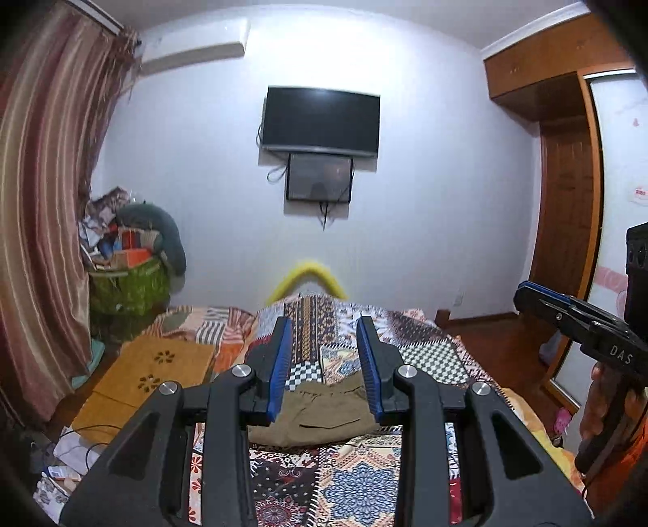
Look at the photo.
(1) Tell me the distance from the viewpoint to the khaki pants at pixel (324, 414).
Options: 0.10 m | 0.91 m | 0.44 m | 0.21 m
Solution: 0.44 m
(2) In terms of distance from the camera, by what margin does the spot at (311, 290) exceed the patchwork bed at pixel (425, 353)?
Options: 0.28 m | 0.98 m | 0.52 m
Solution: 0.98 m
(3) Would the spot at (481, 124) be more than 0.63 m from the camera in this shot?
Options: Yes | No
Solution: Yes
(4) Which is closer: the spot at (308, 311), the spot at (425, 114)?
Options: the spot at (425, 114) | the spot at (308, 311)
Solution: the spot at (308, 311)
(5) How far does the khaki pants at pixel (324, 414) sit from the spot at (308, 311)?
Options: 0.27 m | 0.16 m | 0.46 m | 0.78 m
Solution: 0.46 m
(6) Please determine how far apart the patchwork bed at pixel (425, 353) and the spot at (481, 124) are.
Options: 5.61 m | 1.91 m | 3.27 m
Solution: 1.91 m
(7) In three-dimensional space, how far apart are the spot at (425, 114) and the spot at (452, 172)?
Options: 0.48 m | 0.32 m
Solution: 0.48 m
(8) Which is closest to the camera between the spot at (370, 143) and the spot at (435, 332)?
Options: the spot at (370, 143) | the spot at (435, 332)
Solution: the spot at (435, 332)
